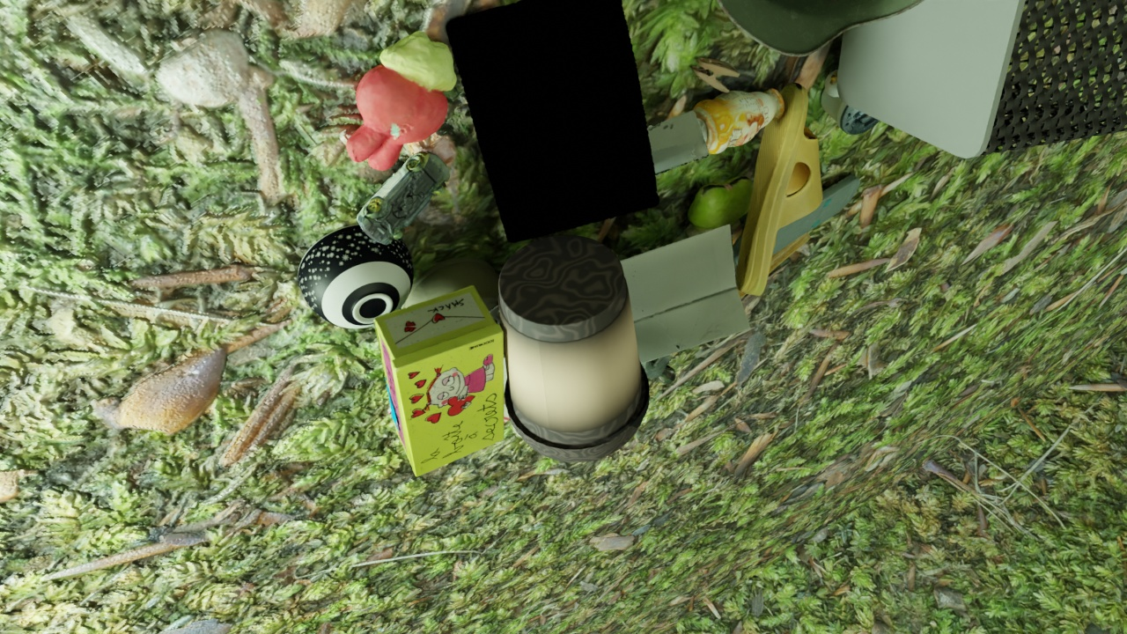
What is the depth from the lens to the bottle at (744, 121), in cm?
93.4
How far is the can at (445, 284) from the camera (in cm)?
95.3
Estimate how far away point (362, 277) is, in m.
0.82
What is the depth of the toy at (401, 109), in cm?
72.6
